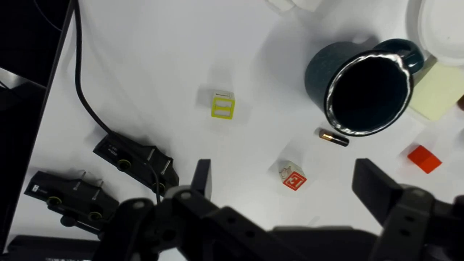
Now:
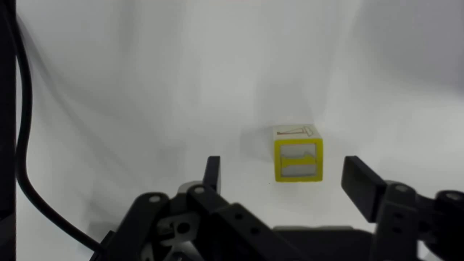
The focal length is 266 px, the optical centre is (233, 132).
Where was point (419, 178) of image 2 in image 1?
[275, 125]
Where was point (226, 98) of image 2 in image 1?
[193, 69]
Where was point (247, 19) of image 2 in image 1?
[211, 33]
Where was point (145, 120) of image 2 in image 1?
[145, 71]
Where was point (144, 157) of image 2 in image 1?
[139, 91]
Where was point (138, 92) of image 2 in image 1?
[144, 55]
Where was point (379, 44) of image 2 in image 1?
[268, 60]
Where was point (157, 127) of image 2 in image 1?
[151, 76]
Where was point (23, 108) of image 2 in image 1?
[77, 51]
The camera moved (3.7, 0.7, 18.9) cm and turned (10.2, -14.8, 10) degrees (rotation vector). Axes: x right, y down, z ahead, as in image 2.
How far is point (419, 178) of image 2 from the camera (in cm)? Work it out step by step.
Same point in image 1: (275, 125)
Lens distortion: small
Corrected for the turn = (275, 125) rotated by (-10.2, 14.8, -10) degrees = (353, 160)
Disparity in x = 353 - 419 = -66 px
Pixels from centre = 353 - 233 = 120 px
Depth = (focal length * move right - pixels from centre * move ahead) / disparity = (266 * 3.7 - 120 * 18.9) / (-66) = (984.2 - 2268) / (-66) = -1283.8 / (-66) = 19.5 cm
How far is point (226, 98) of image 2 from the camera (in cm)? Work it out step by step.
Same point in image 1: (193, 69)
Lens distortion: small
Corrected for the turn = (193, 69) rotated by (-10.2, 14.8, -10) degrees = (256, 120)
Disparity in x = 256 - 226 = 30 px
Pixels from centre = 256 - 233 = 23 px
Depth = (focal length * move right - pixels from centre * move ahead) / disparity = (266 * 3.7 - 23 * 18.9) / 30 = (984.2 - 434.7) / 30 = 549.5 / 30 = 18.3 cm
